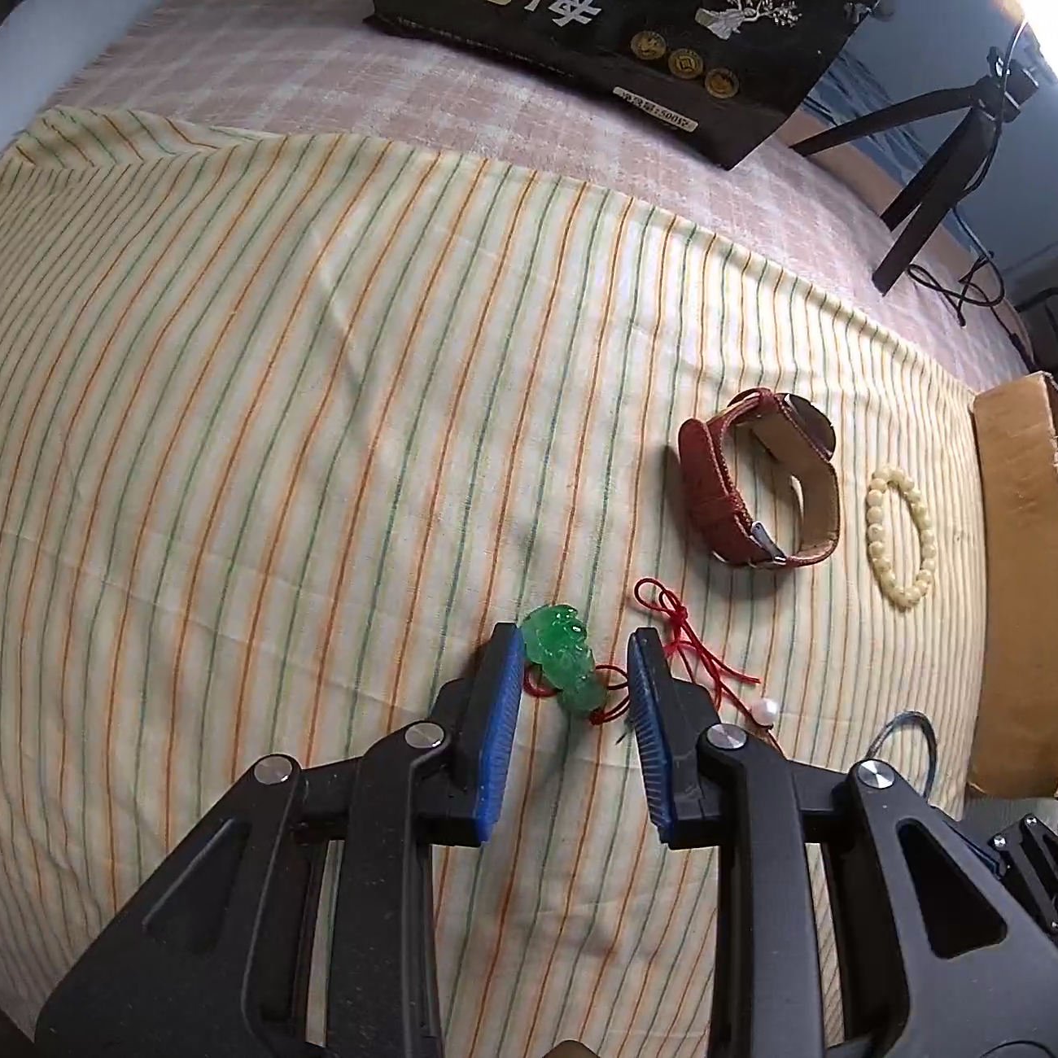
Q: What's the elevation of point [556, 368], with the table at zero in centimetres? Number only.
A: 0.0
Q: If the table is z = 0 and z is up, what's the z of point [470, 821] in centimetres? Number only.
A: 4.9
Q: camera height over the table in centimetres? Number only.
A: 12.2
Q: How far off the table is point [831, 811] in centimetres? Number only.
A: 7.1
